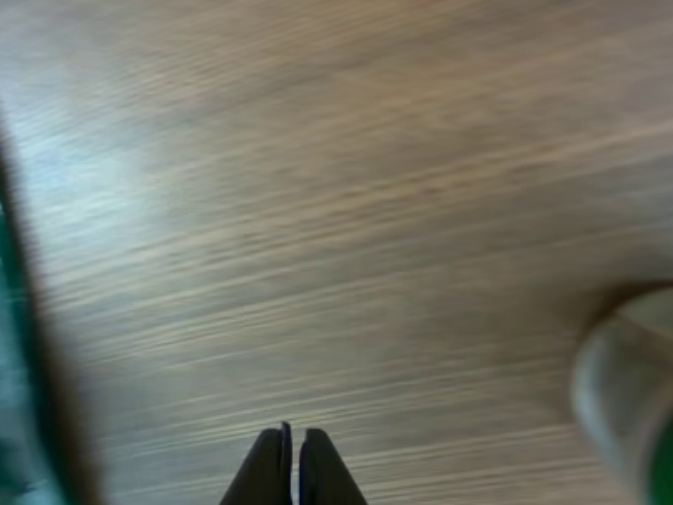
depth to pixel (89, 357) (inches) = 8.5
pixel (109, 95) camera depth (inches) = 7.6
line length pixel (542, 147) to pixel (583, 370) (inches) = 2.9
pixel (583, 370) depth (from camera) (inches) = 7.4
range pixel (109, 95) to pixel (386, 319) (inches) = 5.0
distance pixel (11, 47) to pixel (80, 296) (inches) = 3.8
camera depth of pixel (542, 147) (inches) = 7.2
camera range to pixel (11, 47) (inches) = 7.6
